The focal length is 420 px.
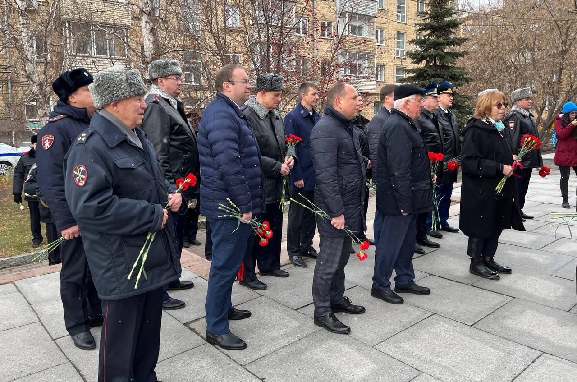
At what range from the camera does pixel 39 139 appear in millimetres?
3252

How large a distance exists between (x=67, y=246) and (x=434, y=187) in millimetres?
4005

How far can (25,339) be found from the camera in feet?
11.7

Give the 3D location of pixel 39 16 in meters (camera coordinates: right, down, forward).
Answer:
(-5.95, -4.18, 10.11)

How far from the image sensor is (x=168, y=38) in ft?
38.9

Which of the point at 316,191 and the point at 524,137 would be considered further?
the point at 524,137

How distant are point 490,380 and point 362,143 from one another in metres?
3.69

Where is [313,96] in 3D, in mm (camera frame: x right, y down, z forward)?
(326, -1229, 5520)

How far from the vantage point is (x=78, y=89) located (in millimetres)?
3406

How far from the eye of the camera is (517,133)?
7.23 meters

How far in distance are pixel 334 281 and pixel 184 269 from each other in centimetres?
224

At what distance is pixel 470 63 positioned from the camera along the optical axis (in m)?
20.9

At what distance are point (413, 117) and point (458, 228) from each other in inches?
141

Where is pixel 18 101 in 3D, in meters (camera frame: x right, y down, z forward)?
(-7.83, -2.60, 12.28)

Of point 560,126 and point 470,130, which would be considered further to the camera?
point 560,126

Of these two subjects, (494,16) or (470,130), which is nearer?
(470,130)

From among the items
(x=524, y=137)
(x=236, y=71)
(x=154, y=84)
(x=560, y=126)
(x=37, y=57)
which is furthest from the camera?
(x=37, y=57)

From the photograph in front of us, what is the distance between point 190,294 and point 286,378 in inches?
73.5

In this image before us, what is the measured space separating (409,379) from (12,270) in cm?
538

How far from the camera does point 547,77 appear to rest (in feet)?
64.6

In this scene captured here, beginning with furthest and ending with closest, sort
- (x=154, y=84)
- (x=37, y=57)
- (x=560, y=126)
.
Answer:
(x=37, y=57) → (x=560, y=126) → (x=154, y=84)

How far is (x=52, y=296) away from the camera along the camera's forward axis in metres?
4.47

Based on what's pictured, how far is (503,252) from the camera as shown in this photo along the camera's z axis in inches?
226
